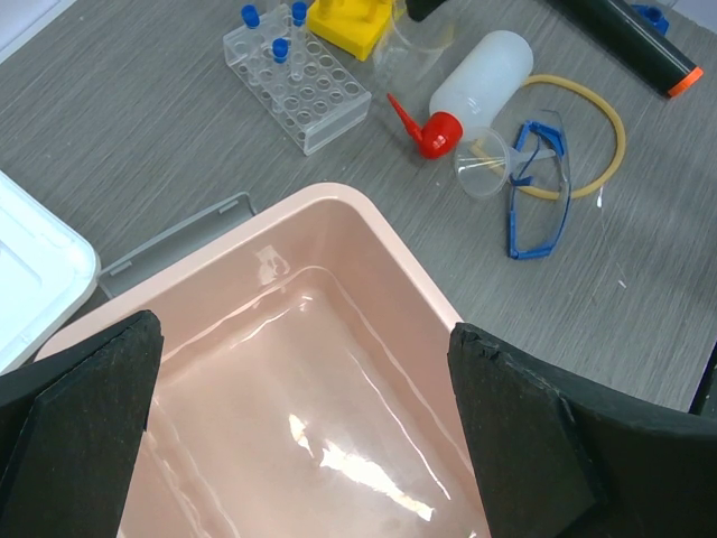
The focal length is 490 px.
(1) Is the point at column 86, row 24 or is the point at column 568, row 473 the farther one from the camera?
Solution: The point at column 86, row 24.
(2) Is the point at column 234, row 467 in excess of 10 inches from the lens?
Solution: Yes.
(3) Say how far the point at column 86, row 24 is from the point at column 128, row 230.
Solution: 9 inches.
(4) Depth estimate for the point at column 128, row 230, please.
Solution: 16 inches.
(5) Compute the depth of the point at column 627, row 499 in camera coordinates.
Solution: 3 inches.
